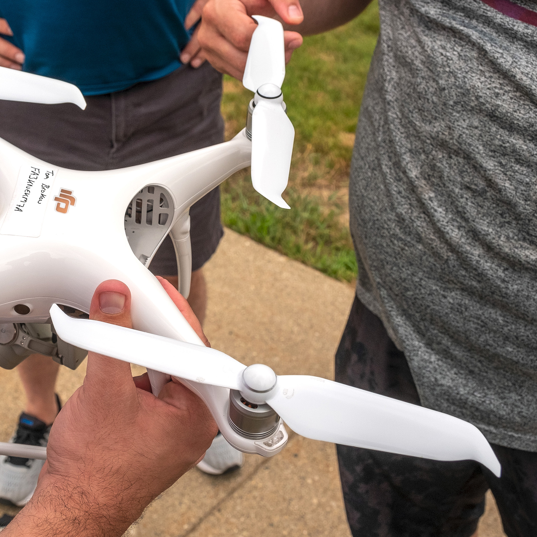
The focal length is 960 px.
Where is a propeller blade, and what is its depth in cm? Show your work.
Location: (295, 396)
Opposite edges: (53, 322), (495, 457)
Apparent span = sqrt((495 - 53)**2 + (457 - 322)**2) = 462 px
Physical span ~ 23.5 cm
Distance from the camera = focal length * physical span / apparent span = 960 * 23.5 / 462 = 48.8 cm
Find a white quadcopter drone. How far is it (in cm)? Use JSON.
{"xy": [61, 281], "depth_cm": 56.5}
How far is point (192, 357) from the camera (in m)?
0.488
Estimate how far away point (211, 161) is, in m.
0.603
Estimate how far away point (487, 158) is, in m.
0.632
